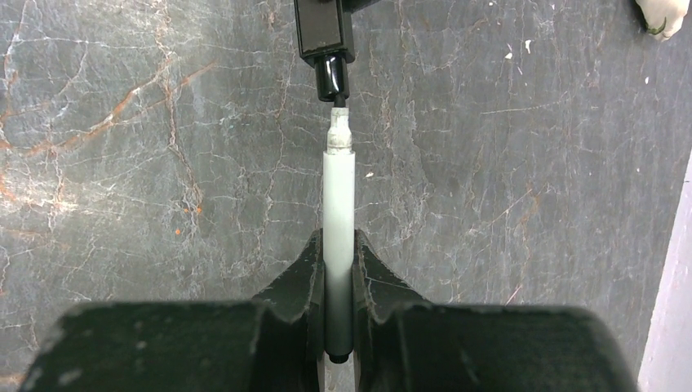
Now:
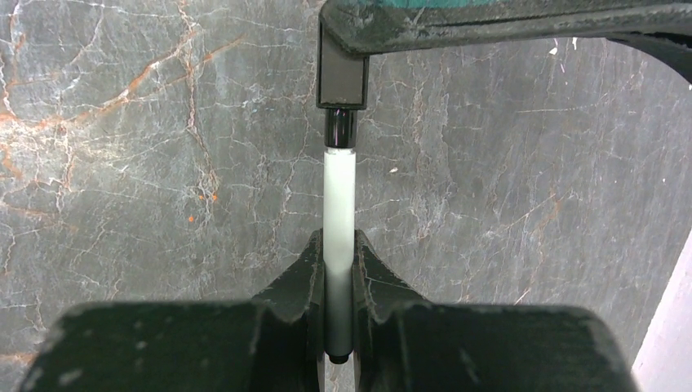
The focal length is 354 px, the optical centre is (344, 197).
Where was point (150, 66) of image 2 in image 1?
[132, 92]
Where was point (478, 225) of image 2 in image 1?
[460, 224]
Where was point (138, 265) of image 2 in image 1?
[128, 279]
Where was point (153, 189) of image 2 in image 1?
[139, 205]
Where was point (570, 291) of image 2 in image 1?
[562, 285]
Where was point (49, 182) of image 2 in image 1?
[41, 203]
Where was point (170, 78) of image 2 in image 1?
[150, 102]
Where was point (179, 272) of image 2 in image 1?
[169, 284]
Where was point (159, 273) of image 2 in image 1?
[149, 287]
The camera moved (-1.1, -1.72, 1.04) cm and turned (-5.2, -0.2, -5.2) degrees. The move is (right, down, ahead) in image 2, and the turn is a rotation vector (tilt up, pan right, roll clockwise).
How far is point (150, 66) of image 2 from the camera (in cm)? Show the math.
Match in image 1: (132, 92)
Lens distortion: small
Without the rotation = (132, 92) rotated by (5.2, 0.2, 5.2) degrees = (139, 37)
Parallax in y = 37 - 66 = -29 px
Pixels from centre = 37 - 197 = -160 px
Depth = (focal length * move down - pixels from centre * move ahead) / parallax = (354 * (-1.72) - (-160) * 1.04) / (-29) = (-608.88 - (-166.4)) / (-29) = -442.48 / (-29) = 15.3 cm
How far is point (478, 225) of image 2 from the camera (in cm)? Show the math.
Match in image 1: (460, 224)
Lens distortion: small
Without the rotation = (460, 224) rotated by (5.2, 0.2, 5.2) degrees = (459, 202)
Parallax in y = 202 - 225 = -23 px
Pixels from centre = 202 - 197 = 5 px
Depth = (focal length * move down - pixels from centre * move ahead) / parallax = (354 * (-1.72) - 5 * 1.04) / (-23) = (-608.88 - 5.2) / (-23) = -614.08 / (-23) = 26.7 cm
